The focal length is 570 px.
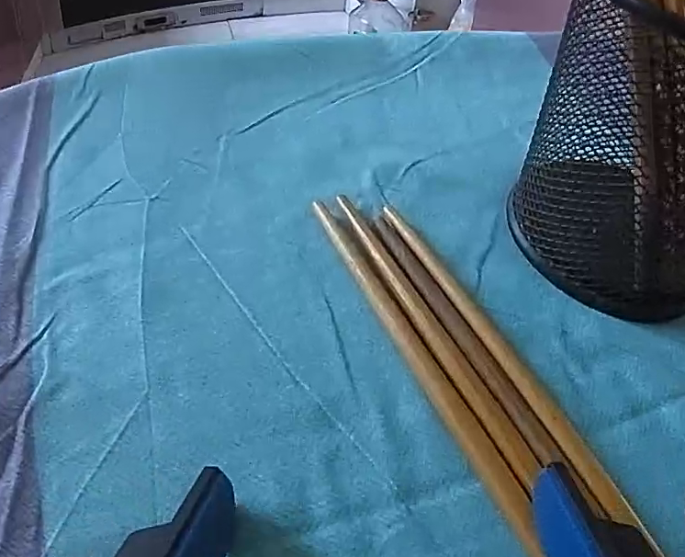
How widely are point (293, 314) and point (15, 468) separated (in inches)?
3.10

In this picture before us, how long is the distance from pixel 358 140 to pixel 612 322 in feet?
0.35

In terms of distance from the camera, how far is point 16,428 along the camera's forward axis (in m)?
0.11

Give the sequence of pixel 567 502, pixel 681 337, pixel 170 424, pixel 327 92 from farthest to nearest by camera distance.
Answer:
pixel 327 92, pixel 681 337, pixel 170 424, pixel 567 502

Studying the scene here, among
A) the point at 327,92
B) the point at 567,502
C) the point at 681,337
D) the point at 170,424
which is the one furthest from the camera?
the point at 327,92

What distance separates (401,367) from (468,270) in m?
0.04

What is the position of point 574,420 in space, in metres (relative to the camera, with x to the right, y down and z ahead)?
(0.056, 0.034, 0.126)

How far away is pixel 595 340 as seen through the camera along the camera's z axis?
14.3 centimetres

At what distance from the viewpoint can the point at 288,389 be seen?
127mm

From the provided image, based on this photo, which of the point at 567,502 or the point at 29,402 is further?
the point at 29,402

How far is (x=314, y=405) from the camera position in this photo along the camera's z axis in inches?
4.91

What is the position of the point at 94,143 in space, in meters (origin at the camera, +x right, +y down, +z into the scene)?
(-0.091, -0.050, 0.188)

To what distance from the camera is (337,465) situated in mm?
115

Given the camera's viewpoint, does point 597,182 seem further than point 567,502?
Yes

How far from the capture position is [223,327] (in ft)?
0.45

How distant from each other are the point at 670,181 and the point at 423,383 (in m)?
0.08

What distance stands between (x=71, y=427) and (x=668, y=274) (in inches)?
6.22

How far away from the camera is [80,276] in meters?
0.15

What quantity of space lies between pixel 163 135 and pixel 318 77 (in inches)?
2.82

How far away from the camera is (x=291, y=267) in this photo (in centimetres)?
15.4

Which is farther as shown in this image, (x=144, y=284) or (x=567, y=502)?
(x=144, y=284)

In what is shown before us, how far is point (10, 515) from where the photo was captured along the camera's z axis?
0.326 ft

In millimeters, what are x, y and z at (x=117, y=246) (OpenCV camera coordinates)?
(-65, -10, 156)
